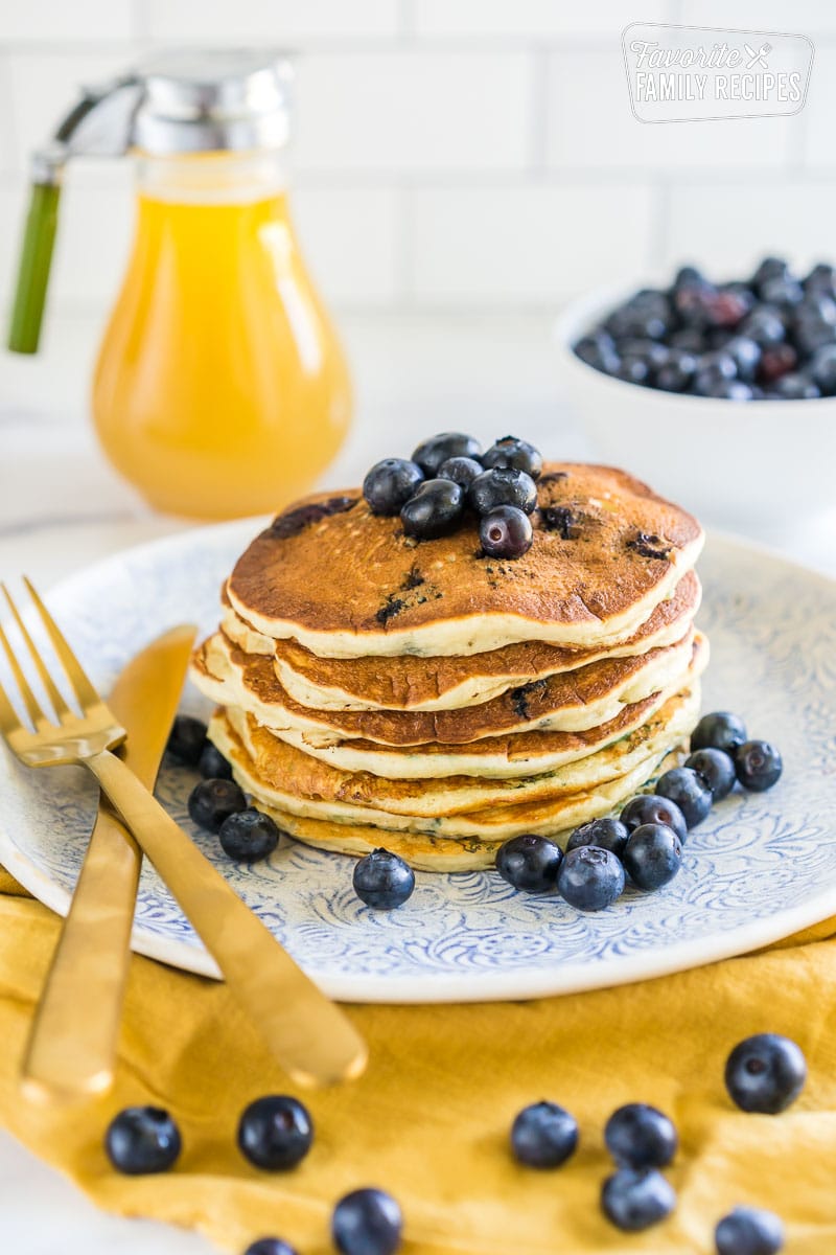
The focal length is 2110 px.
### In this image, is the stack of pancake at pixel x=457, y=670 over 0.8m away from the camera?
No

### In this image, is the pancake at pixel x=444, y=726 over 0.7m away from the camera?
No

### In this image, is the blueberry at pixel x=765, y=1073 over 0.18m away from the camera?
Yes

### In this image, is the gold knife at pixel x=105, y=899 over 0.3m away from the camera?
Yes

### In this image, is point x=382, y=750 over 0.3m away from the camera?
Yes

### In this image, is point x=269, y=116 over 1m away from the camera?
No

